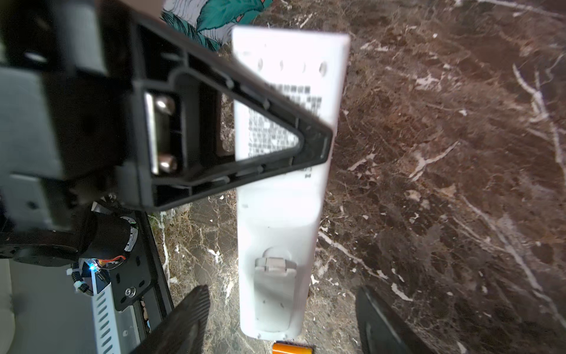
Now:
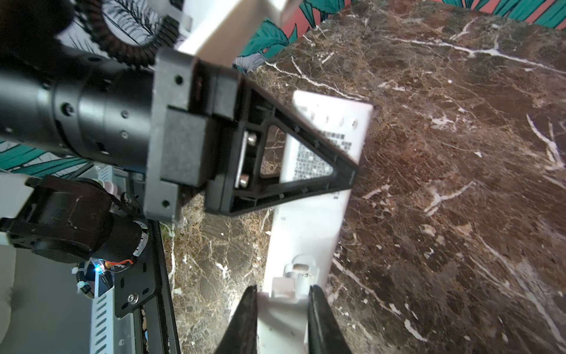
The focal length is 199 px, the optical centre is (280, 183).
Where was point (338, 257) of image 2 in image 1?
[326, 231]
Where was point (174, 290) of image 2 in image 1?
[170, 280]
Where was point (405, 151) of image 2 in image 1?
[389, 117]
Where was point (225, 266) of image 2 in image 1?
[217, 252]
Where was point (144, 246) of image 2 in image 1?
[134, 240]
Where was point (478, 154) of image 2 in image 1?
[463, 113]
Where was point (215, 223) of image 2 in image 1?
[202, 210]
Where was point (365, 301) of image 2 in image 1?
[354, 270]
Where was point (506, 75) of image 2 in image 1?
[493, 23]
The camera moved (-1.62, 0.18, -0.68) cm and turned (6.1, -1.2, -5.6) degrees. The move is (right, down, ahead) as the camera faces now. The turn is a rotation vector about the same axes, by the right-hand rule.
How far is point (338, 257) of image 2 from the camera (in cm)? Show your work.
Same point in image 1: (326, 231)
Lens distortion: small
With the camera's turn undone = (326, 231) rotated by (-6.1, 1.2, 5.6) degrees = (326, 259)
Disparity in x = 326 - 338 = -12 px
Pixels from centre = 326 - 280 = 46 px
Depth = (focal length * move right - pixels from centre * move ahead) / disparity = (199 * (-1.62) - 46 * (-0.68)) / (-12) = (-322.38 - (-31.28)) / (-12) = -291.1 / (-12) = 24.3 cm
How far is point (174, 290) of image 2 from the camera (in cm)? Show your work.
Same point in image 1: (170, 280)
Lens distortion: small, but non-square pixels can throw off triangulation
Depth ≈ 28.9 cm
